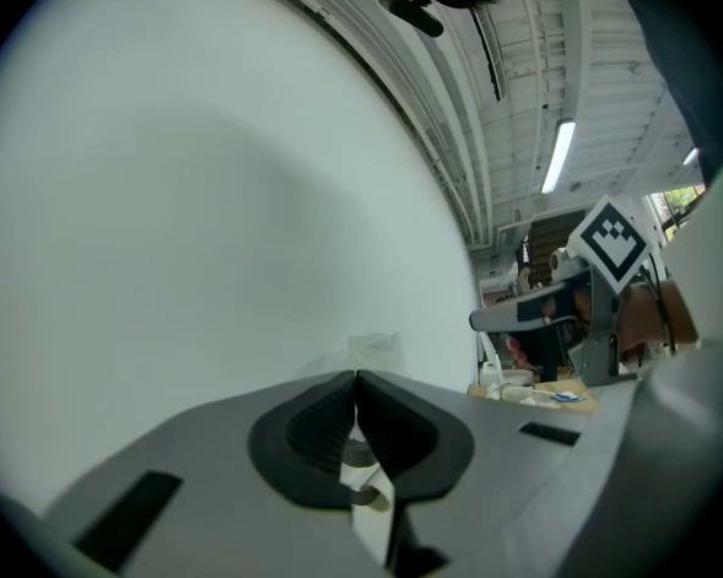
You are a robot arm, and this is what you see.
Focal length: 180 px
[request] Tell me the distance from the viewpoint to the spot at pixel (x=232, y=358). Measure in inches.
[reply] approximately 5.1in
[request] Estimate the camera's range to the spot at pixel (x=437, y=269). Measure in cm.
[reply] approximately 75.9cm
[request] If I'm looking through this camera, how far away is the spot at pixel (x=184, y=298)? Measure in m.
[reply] approximately 0.107m
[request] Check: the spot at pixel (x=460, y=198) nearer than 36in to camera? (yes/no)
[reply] no
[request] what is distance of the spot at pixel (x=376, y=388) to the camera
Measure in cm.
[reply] approximately 8.7cm
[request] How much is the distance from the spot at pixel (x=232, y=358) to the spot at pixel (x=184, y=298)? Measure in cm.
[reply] approximately 6.2cm
